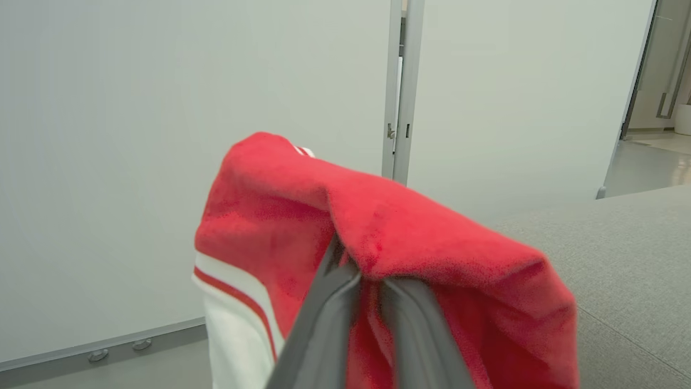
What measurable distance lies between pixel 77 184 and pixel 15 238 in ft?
0.455

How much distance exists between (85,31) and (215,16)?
202mm

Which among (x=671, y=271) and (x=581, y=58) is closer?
(x=671, y=271)

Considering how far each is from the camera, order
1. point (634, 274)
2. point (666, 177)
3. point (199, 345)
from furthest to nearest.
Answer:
point (666, 177), point (199, 345), point (634, 274)

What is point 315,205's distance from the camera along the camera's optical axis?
98 mm

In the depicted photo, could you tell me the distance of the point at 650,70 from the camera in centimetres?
371.2

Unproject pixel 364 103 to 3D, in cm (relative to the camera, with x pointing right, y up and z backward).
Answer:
(4.5, 20.5, -79.4)

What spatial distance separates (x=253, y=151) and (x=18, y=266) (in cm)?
74.3

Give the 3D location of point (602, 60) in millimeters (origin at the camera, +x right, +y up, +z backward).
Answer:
(818, 429, -1070)

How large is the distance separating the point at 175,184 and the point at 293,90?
0.967ft

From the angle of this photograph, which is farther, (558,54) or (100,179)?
(558,54)

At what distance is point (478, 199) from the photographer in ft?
3.383

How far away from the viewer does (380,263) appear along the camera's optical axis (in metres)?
0.078

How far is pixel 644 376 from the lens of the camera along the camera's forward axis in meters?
0.364

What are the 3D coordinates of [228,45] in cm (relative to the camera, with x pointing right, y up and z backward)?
(-21.1, 27.0, -64.8)

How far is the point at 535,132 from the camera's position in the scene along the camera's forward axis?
104.5 centimetres

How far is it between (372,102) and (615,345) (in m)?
0.625

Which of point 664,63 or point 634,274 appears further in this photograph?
point 664,63

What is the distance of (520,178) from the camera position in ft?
3.536

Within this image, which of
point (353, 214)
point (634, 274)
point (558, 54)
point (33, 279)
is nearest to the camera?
point (353, 214)

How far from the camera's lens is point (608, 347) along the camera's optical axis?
0.403m

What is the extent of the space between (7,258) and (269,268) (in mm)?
745

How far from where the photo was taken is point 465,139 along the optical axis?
37.06 inches
